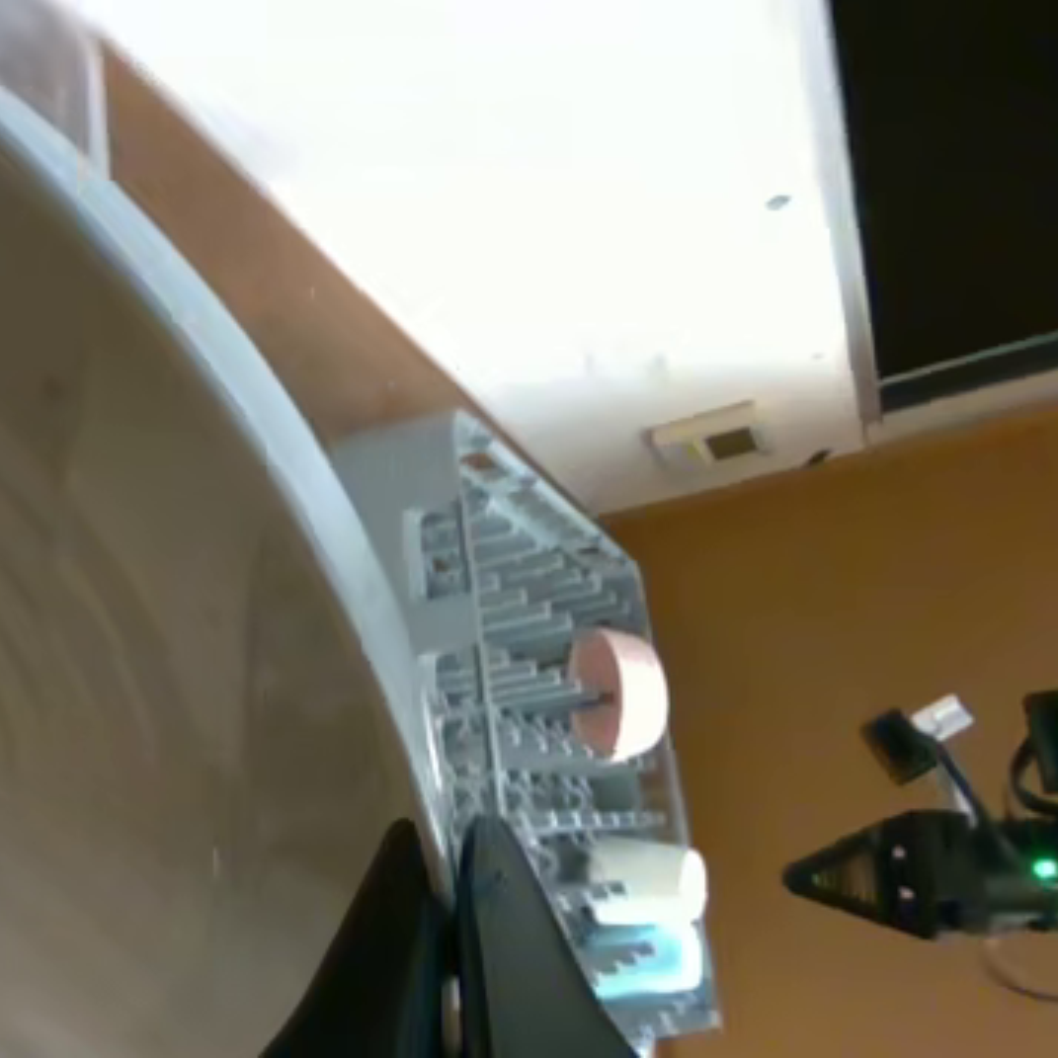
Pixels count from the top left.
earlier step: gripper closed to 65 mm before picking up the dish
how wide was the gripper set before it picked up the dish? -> it was set to 65 mm.
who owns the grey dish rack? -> can't tell from the photo
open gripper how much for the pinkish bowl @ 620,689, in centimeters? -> 7.1 cm.
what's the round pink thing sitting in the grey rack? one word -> bowl
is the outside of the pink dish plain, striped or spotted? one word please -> plain
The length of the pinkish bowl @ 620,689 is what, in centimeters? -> 10.4 cm.
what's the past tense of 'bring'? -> it's 'brought'
